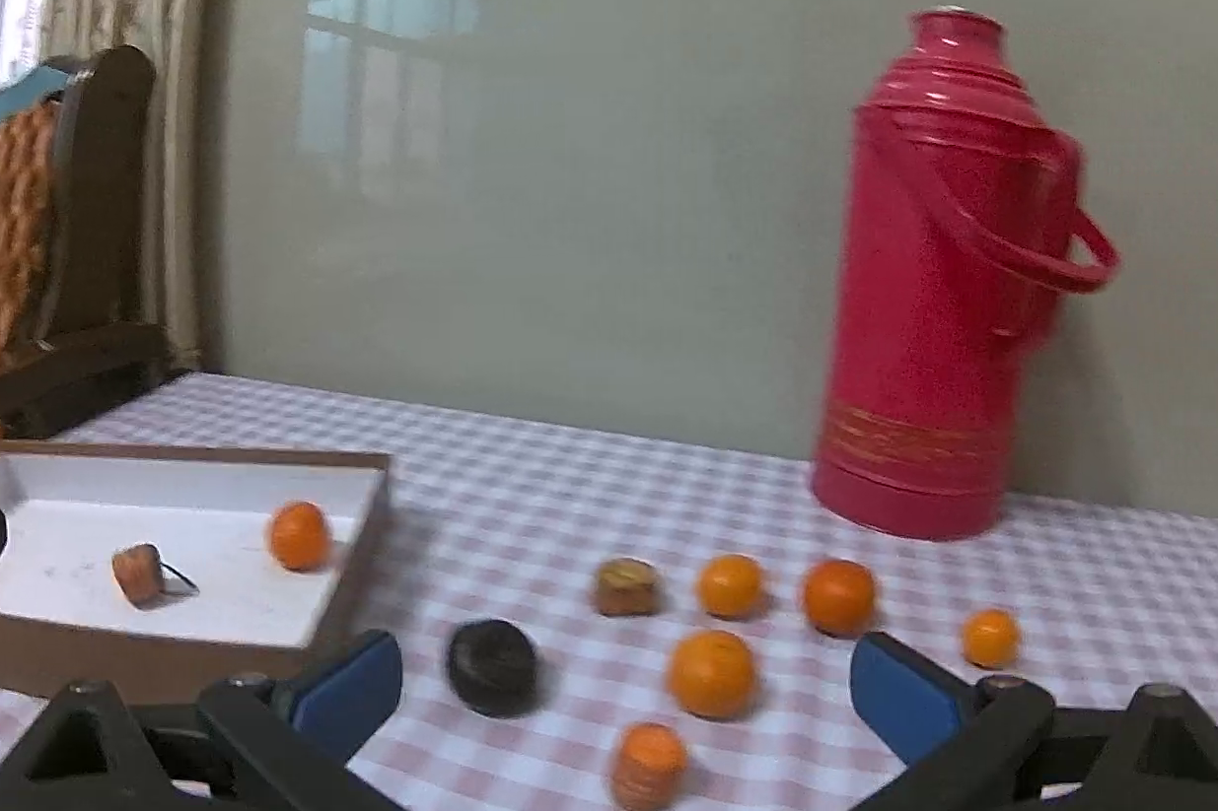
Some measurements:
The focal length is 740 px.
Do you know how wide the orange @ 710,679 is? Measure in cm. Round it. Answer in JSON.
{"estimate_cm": 4}
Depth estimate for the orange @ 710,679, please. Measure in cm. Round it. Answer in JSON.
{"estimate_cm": 29}
